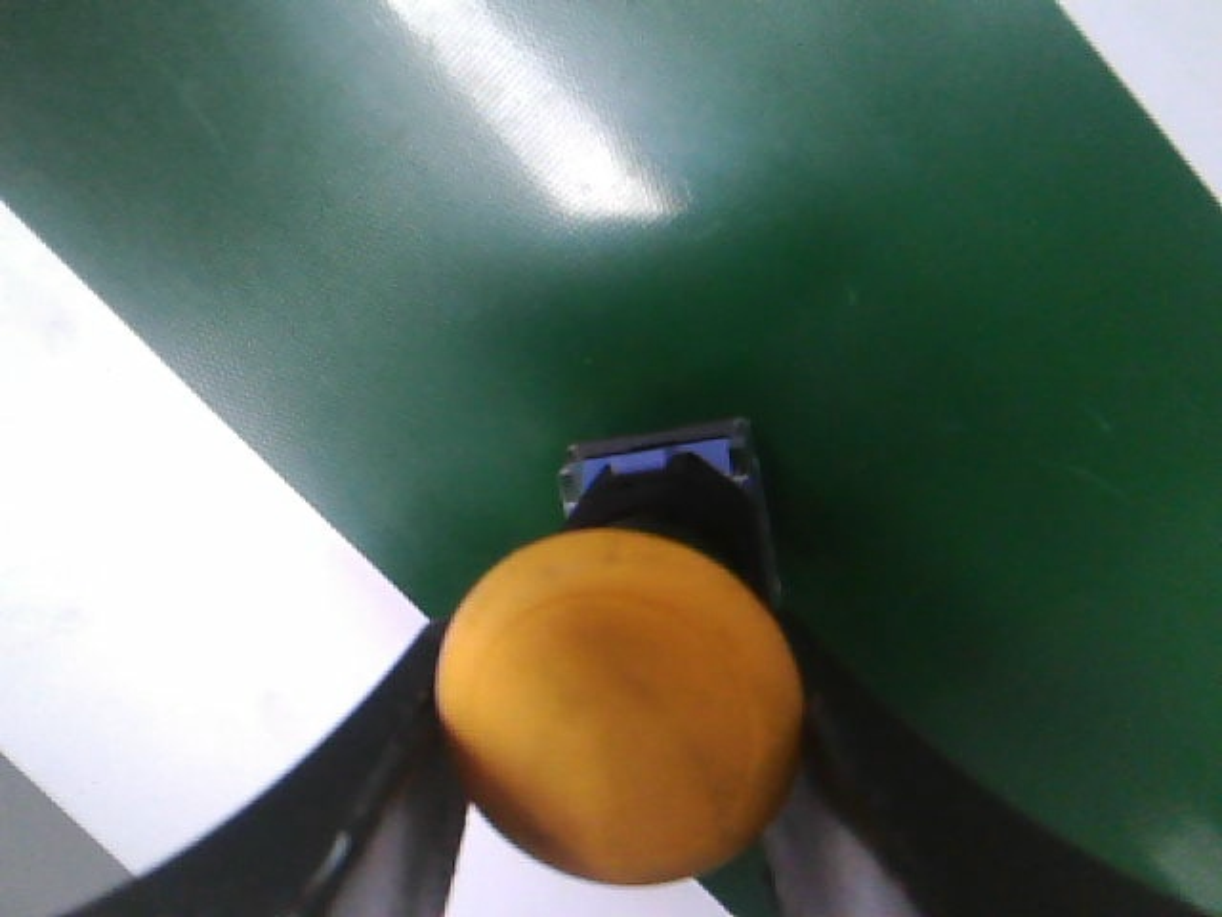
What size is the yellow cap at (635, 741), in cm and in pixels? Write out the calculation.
Actual span ≈ 3.4 cm
Endpoints: (561, 533), (684, 875)
Apparent span = √((684 − 561)² + (875 − 533)²) = 363 px
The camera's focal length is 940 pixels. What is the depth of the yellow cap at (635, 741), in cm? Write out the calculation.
Distance = focal length × actual span ÷ apparent span = 940 × 3.4 ÷ 363 = 8.8 cm
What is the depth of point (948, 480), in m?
0.166
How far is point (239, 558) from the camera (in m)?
0.252
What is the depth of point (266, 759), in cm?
26.1
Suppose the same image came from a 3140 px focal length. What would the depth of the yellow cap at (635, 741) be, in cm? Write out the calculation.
Distance = focal length × actual span ÷ apparent span = 3140 × 3.4 ÷ 363 = 29.4 cm
